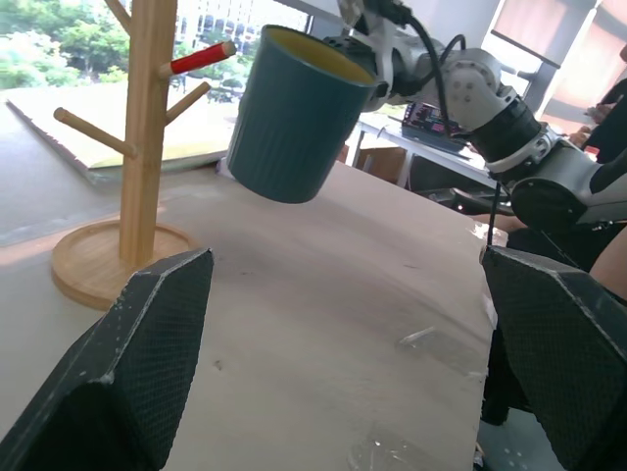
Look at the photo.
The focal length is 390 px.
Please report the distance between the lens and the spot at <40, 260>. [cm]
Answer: Maybe 30.7 centimetres.
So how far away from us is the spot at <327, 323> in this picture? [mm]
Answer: I'd say 334 millimetres.
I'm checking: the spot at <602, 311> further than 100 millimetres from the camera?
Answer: No
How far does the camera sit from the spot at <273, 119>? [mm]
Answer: Roughly 291 millimetres.
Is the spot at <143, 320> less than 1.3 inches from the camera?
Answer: No
